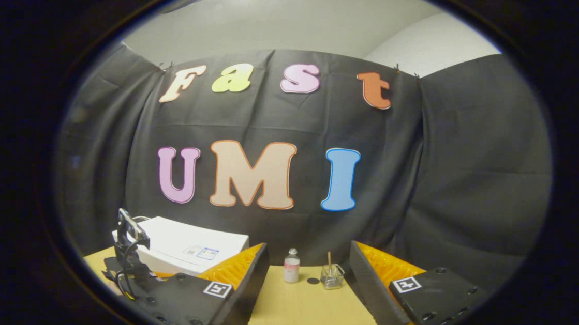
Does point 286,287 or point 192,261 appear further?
point 286,287

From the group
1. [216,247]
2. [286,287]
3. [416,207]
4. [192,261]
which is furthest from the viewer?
[416,207]

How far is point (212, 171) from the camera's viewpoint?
67.9 cm

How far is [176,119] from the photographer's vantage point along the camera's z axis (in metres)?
0.684

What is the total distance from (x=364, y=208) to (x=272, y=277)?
54.3 centimetres

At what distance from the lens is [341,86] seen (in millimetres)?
717

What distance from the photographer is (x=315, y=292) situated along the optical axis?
43.2 cm

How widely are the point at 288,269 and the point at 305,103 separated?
80.7cm

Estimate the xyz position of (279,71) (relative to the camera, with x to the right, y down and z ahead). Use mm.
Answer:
(-65, -541, 741)

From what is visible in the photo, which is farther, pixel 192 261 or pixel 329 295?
pixel 329 295

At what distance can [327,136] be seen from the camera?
27.32 inches

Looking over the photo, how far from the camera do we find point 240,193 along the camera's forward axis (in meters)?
0.668

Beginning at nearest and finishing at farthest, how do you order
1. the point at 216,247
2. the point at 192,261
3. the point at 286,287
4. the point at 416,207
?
1. the point at 192,261
2. the point at 216,247
3. the point at 286,287
4. the point at 416,207

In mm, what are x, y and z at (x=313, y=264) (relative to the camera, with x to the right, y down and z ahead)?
(105, 554, 645)

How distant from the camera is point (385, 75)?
71.6 cm

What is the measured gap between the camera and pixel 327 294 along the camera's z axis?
419 mm

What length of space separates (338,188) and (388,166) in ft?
0.890

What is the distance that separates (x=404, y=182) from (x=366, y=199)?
23.2 cm

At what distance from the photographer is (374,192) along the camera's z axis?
26.19 inches

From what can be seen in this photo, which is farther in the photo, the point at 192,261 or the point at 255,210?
the point at 255,210

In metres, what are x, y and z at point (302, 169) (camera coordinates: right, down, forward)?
(0.053, 0.031, 0.681)

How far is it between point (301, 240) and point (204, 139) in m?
0.687

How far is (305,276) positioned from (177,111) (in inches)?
43.41
